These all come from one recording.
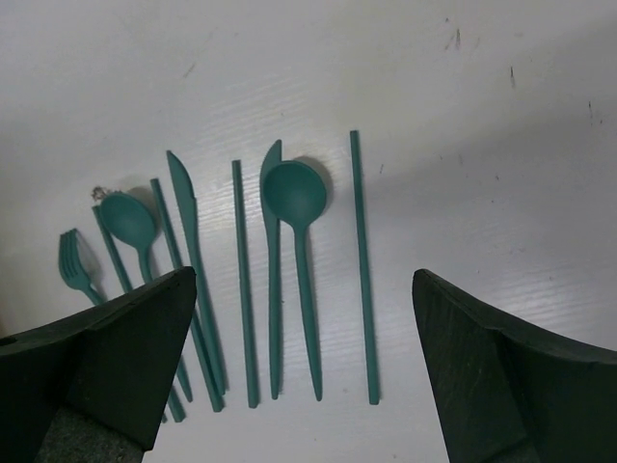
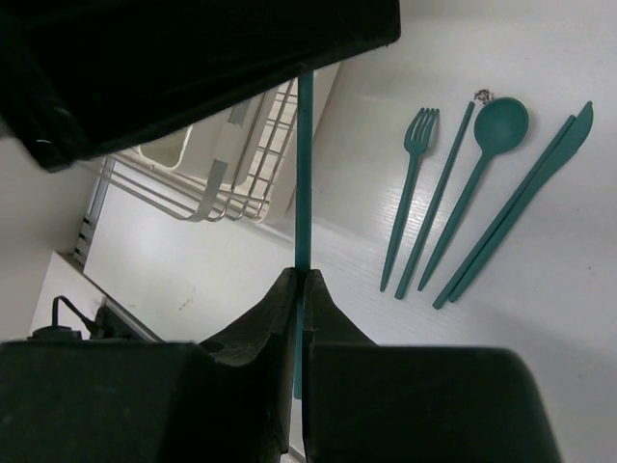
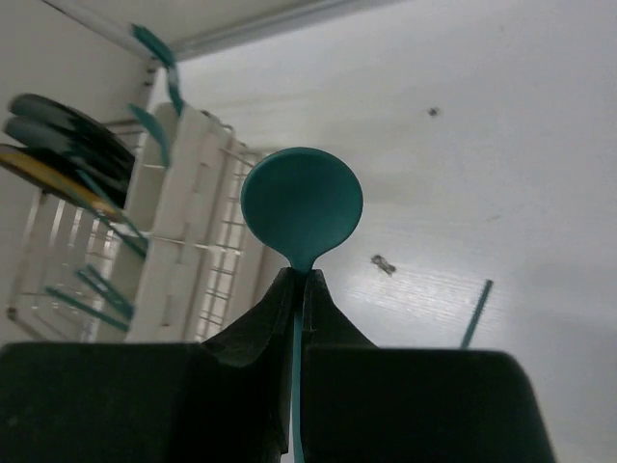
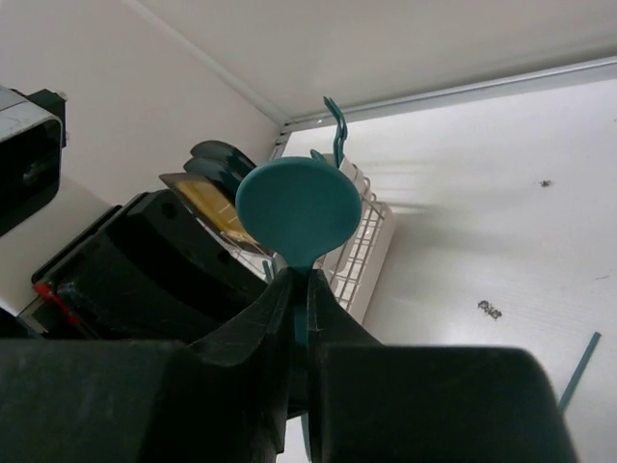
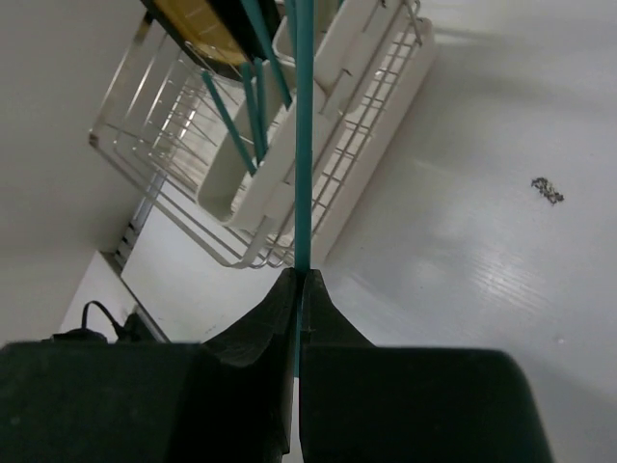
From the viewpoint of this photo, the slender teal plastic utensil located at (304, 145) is 5.1 inches away.
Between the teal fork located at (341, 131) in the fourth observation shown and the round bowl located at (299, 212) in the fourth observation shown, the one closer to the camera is the round bowl.
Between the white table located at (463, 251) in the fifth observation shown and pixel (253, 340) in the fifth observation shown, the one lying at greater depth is the white table located at (463, 251) in the fifth observation shown.
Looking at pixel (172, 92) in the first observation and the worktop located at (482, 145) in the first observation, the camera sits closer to the worktop located at (482, 145) in the first observation.
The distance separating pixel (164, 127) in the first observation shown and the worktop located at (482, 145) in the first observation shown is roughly 8.2 inches.
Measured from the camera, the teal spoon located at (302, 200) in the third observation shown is 5.0 inches away.
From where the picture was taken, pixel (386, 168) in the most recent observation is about 16.4 inches away.
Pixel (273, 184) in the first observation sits 9.5 inches from the camera.
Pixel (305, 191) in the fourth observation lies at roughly 4.9 inches from the camera.
